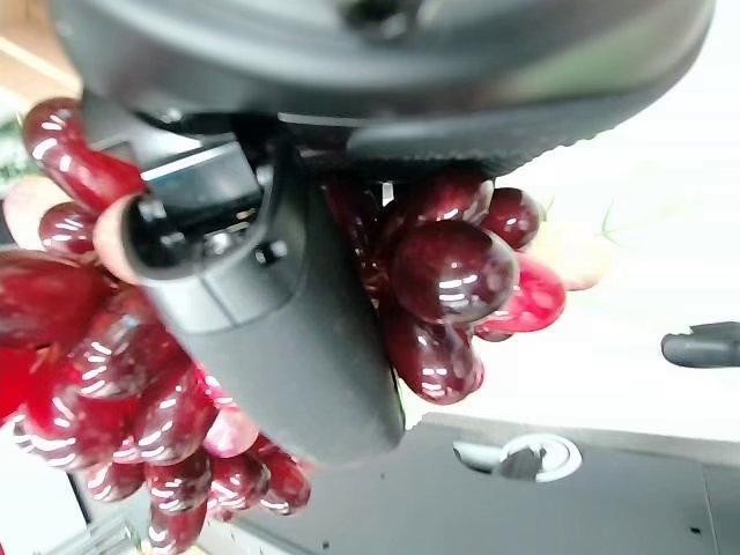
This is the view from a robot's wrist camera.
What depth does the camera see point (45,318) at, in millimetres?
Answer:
Approx. 79 millimetres.
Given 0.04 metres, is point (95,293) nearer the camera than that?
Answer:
No.
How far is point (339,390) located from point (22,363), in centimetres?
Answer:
Approx. 7.7 centimetres.
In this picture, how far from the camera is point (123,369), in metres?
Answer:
Approx. 0.082 metres.
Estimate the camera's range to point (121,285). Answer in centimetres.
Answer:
Approx. 8.9 centimetres.
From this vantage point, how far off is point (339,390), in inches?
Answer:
Approx. 2.7 inches.
